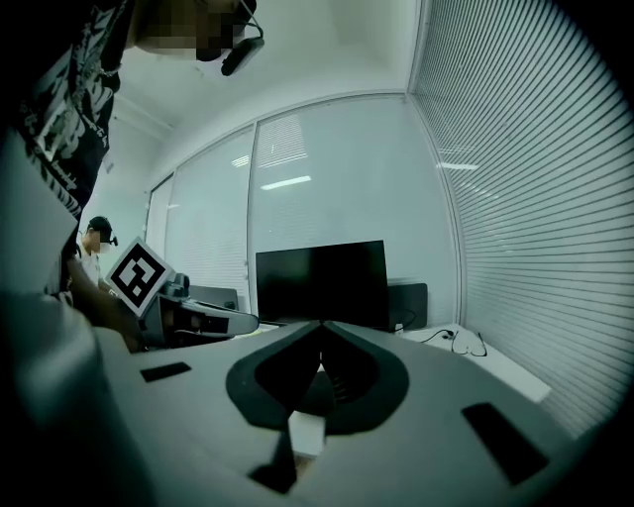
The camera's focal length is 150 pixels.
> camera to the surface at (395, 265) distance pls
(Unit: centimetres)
Maybe 72.5 centimetres.
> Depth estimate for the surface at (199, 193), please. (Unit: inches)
Around 43.6 inches.
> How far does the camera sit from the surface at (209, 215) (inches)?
Roughly 41.2 inches from the viewpoint.
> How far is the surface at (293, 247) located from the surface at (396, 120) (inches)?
43.0 inches
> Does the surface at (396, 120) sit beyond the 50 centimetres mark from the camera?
yes
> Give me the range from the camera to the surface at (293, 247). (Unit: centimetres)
85.4 centimetres.
